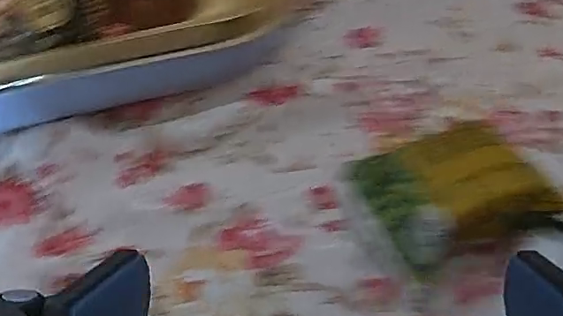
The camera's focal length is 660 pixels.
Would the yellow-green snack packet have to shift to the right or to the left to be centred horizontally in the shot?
left

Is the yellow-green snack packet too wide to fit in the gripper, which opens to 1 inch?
yes

